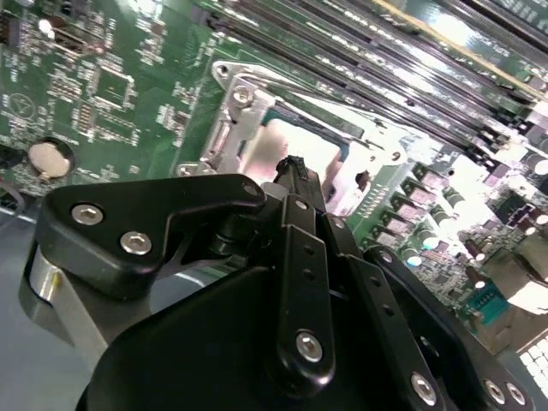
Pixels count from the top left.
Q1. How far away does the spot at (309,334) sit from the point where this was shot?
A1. 0.068 meters

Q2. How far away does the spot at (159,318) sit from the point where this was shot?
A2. 0.066 meters

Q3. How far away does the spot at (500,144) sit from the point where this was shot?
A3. 0.154 meters

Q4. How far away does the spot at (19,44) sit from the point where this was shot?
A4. 0.153 meters

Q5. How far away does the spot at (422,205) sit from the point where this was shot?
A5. 0.187 meters

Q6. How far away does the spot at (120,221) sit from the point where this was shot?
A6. 0.077 meters

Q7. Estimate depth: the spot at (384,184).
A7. 0.182 meters

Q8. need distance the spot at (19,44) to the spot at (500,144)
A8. 0.225 meters

